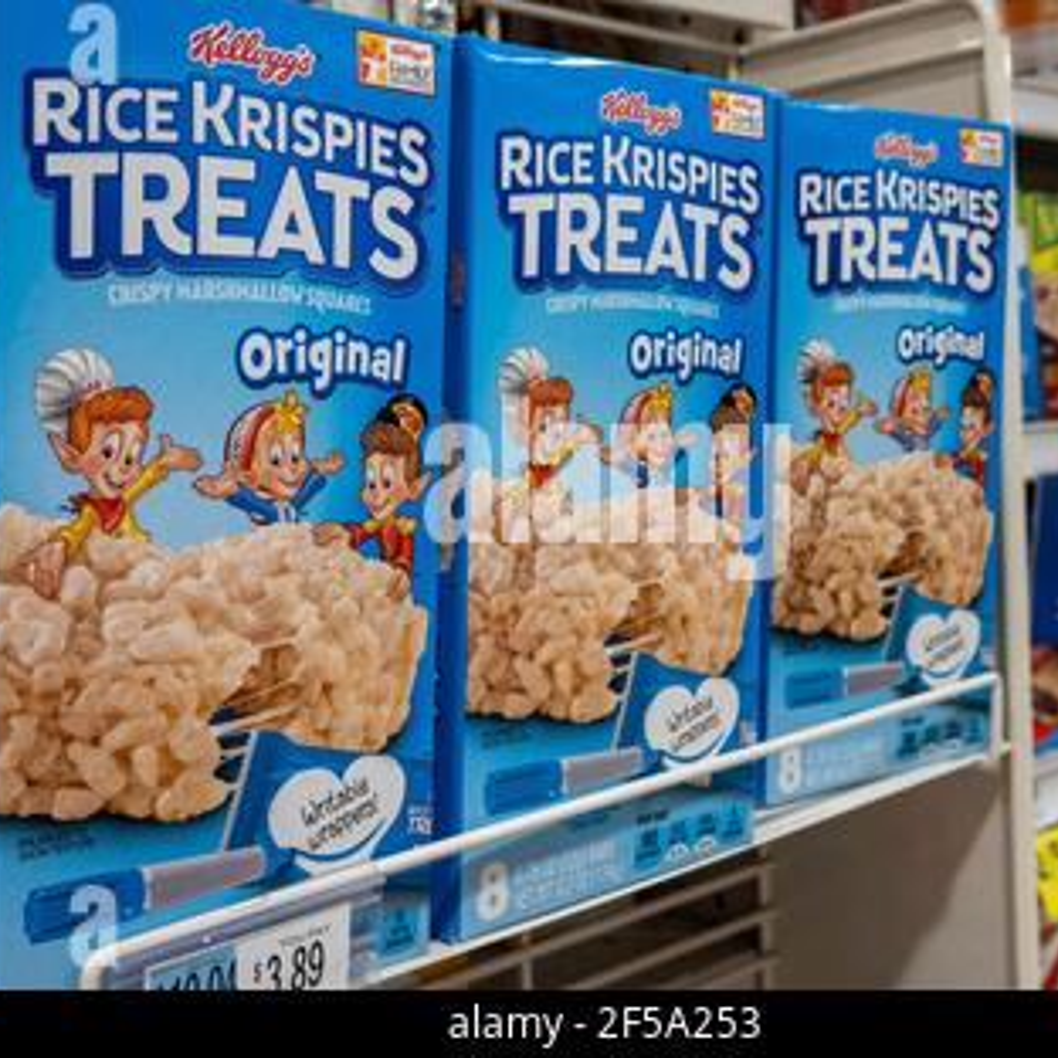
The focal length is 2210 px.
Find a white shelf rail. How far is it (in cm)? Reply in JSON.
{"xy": [422, 856], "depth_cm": 50.0}
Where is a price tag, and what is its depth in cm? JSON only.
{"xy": [300, 954], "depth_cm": 48.8}
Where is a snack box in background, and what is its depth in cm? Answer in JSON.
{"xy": [601, 466], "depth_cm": 54.4}
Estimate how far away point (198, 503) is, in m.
0.47
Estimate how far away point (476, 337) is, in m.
0.51
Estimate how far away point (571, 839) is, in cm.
54.6
